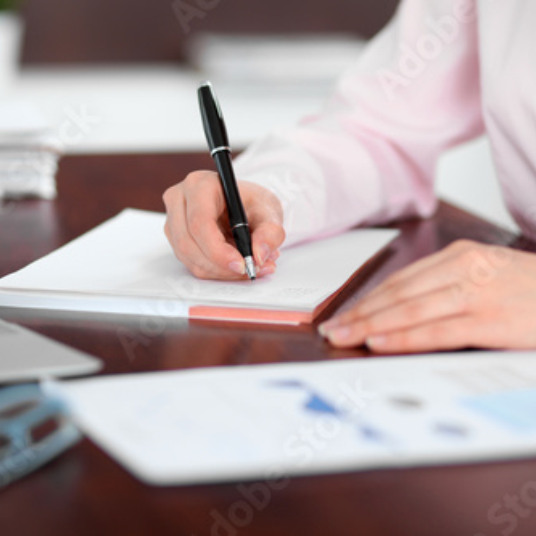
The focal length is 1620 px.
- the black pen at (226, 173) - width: 0.9 cm
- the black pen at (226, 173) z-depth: 100.6 cm
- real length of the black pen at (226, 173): 12.7 cm
